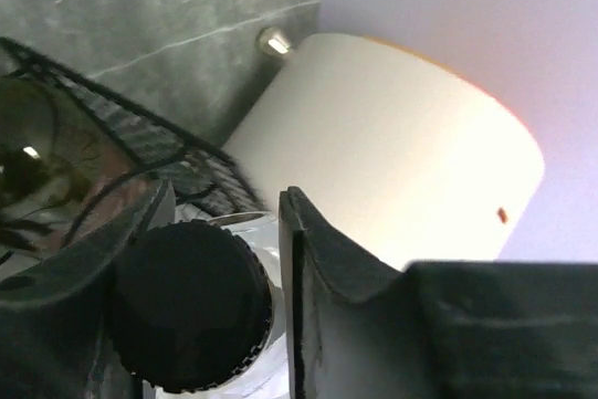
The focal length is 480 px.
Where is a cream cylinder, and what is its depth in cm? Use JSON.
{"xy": [410, 156], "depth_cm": 31.9}
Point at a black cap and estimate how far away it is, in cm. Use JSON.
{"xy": [189, 311], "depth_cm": 8.5}
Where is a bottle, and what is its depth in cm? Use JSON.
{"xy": [17, 155], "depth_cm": 19.4}
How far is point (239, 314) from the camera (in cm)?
8.5
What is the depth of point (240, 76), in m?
0.44
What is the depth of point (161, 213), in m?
0.12
